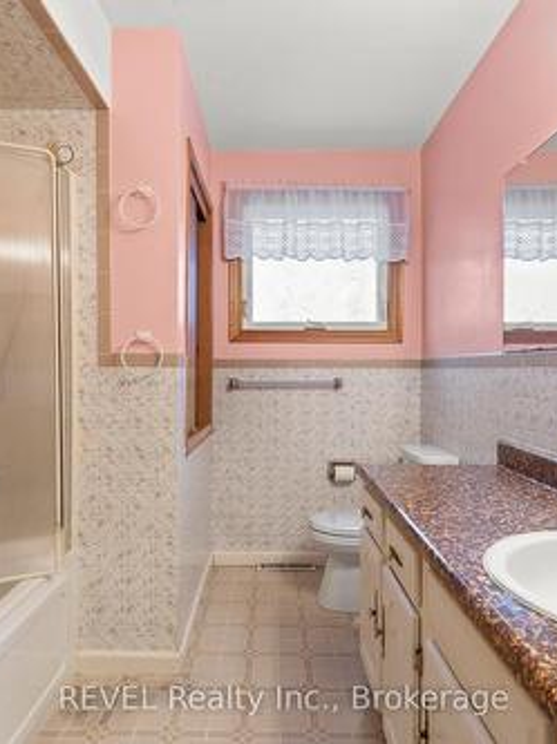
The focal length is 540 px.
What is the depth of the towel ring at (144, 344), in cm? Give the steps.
Edges: (117, 352), (165, 352)
Real span ≈ 17.3 cm
Apparent span = 165 − 117 = 48 px
Depth = focal length × real span ÷ apparent span = 540 × 17.3 ÷ 48 = 194.6 cm
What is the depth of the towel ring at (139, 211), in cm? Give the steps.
Edges: (136, 185), (136, 232)
Real span ≈ 17.3 cm
Apparent span = 232 − 185 = 47 px
Depth = focal length × real span ÷ apparent span = 540 × 17.3 ÷ 47 = 198.8 cm
